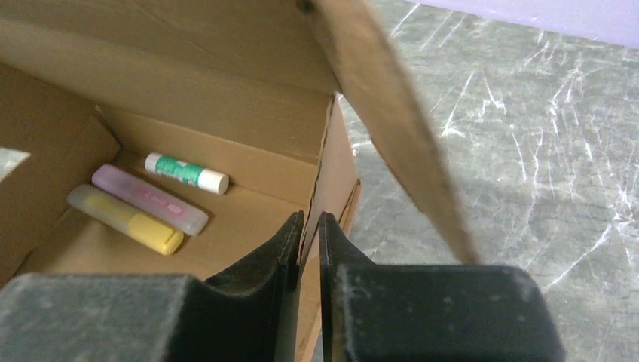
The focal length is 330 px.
How much jaw opening does the yellow highlighter require in cm? Answer: 2.3 cm
the translucent pink marker, width
Report lengths in cm. Answer: 2.4 cm
